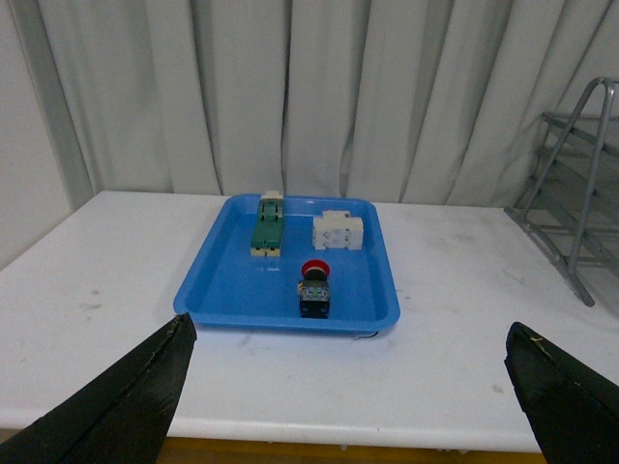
- how far left-right is the tray at <232, 289> relative to the hand
- 109 millimeters to the left
- What distance along the pointing axis separates the jaws from the tray at <232, 289>?
- Roughly 330 millimeters
- Distance from the jaw tips to the button at <314, 287> along the approach axis?
- Roughly 295 millimeters
